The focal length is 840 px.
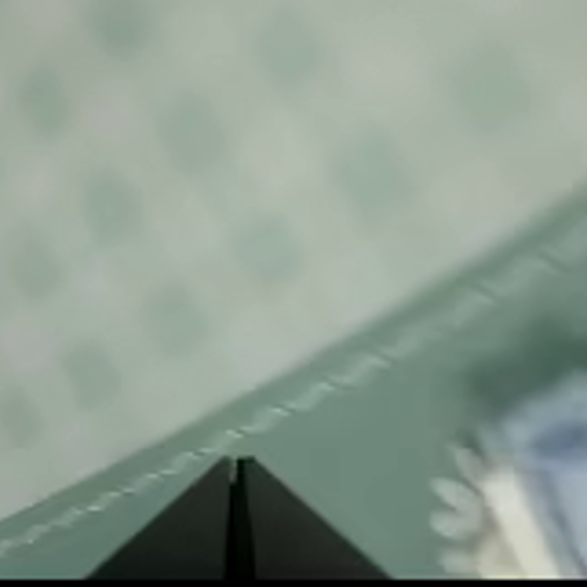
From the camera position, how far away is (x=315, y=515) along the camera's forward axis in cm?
15.9

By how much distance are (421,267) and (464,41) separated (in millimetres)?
126

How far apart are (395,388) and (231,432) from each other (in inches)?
4.40

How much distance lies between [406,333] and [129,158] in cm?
21.1

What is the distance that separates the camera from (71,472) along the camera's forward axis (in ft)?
1.910

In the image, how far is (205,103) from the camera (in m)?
0.524

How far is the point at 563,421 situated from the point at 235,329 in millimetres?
199

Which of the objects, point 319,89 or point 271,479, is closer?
point 271,479

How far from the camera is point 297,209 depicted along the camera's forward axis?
510 millimetres

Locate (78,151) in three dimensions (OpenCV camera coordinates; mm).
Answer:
(-144, -96, 554)

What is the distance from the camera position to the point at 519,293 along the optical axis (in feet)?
1.544

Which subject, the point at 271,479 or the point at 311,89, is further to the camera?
the point at 311,89

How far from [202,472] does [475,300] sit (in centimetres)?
20.7

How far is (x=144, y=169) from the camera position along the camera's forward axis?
0.539 meters

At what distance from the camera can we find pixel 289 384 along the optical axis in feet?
1.693

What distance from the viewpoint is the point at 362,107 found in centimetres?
49.2

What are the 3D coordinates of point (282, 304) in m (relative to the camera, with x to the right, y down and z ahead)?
(-0.007, 0.007, 0.518)

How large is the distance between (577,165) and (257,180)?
7.16 inches

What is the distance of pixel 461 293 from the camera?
18.94 inches

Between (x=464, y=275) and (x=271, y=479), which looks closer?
(x=271, y=479)

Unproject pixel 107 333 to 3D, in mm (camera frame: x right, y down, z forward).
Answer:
(-127, 27, 561)
